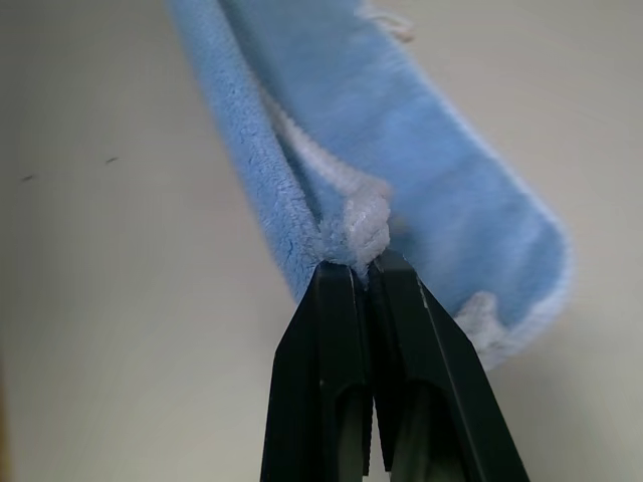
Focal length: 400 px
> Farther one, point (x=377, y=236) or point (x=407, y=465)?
point (x=377, y=236)
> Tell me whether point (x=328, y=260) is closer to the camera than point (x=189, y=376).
yes
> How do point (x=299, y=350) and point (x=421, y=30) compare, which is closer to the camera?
point (x=299, y=350)
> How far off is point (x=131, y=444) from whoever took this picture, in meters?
0.135 meters
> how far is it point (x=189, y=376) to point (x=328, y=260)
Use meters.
0.092 meters
